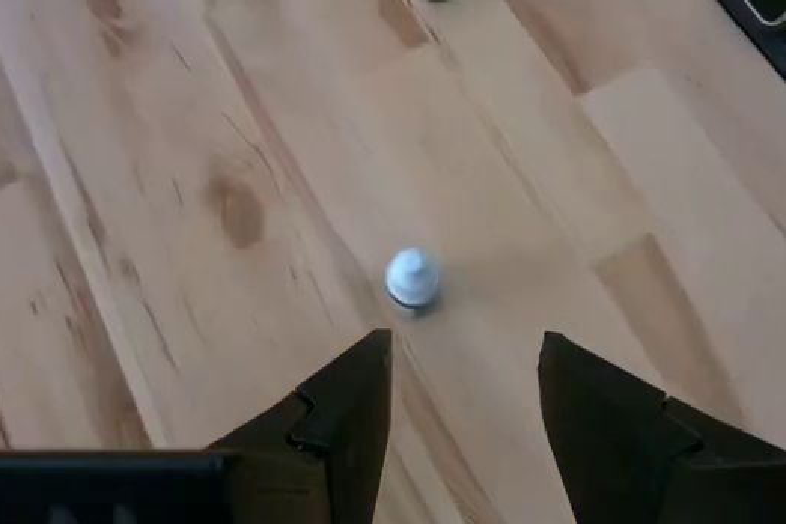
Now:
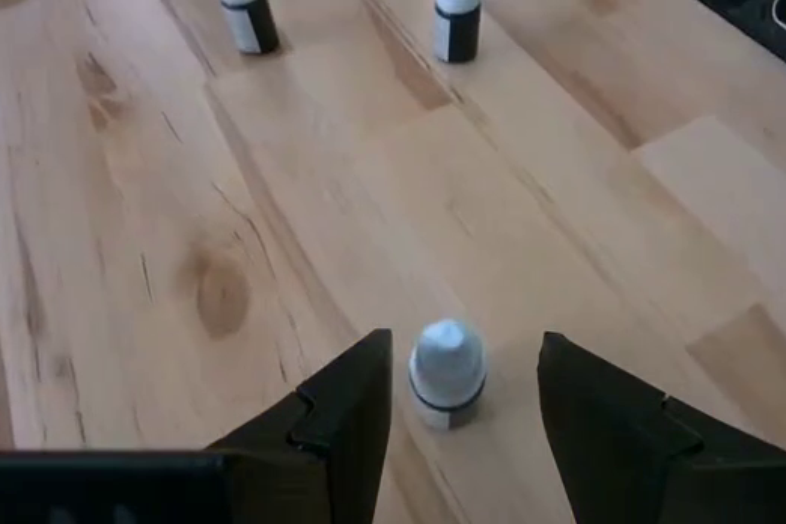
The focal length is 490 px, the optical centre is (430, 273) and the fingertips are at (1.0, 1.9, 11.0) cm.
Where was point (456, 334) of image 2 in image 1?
[420, 261]
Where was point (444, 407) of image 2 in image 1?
[411, 305]
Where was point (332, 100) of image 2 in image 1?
[322, 35]
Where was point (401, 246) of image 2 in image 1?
[381, 175]
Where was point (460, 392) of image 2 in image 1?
[422, 295]
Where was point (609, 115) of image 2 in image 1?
[561, 58]
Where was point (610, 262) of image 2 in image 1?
[544, 195]
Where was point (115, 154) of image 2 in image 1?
[132, 82]
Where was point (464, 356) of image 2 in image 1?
[426, 273]
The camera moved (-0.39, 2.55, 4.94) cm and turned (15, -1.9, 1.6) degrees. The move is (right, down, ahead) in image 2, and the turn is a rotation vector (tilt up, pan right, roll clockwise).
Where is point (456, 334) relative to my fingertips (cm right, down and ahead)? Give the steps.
Same point in image 1: (420, 261)
Lens distortion: small
Without the rotation = (420, 261) rotated by (-15, 1.9, -1.6) degrees = (438, 392)
Parallax in y = 392 - 334 = 58 px
Pixels from centre = 392 - 273 = 119 px
Depth = (focal length · move down - pixels from centre · move ahead) / parallax = (490 · 2.55 - 119 · 4.94) / 58 = (1249.5 - 587.86) / 58 = 661.64 / 58 = 11.4 cm
Right of the camera = (x - centre x) · depth / focal length = (456 - 430) · 11.4 / 490 = 0.6 cm
Down from the camera = (y - centre y) · depth / focal length = (334 - 273) · 11.4 / 490 = 1.4 cm
Offset = (right, down, depth) - fingertips = (0.6, 1.4, 11.4) - (1.0, 1.9, 11.0) = (-0.4, -0.5, 0.4) cm
Would closing now pinch that exact spot? maybe
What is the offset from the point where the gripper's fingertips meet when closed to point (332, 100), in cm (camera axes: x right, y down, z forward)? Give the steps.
Same point in image 1: (322, 35)
Lens distortion: small
Without the rotation = (322, 35) rotated by (-15, 1.9, -1.6) degrees = (343, 182)
Parallax in y = 182 - 100 = 82 px
Pixels from centre = 182 - 273 = -91 px
Depth = (focal length · move down - pixels from centre · move ahead) / parallax = (490 · 2.55 - (-91) · 4.94) / 82 = (1249.5 - (-449.54)) / 82 = 1699.04 / 82 = 20.7 cm
Right of the camera = (x - centre x) · depth / focal length = (332 - 430) · 20.7 / 490 = -4.1 cm
Down from the camera = (y - centre y) · depth / focal length = (100 - 273) · 20.7 / 490 = -7.3 cm
Offset = (right, down, depth) - fingertips = (-4.1, -7.3, 20.7) - (1.0, 1.9, 11.0) = (-5.1, -9.2, 9.7) cm
Would closing now pinch that exact spot? no
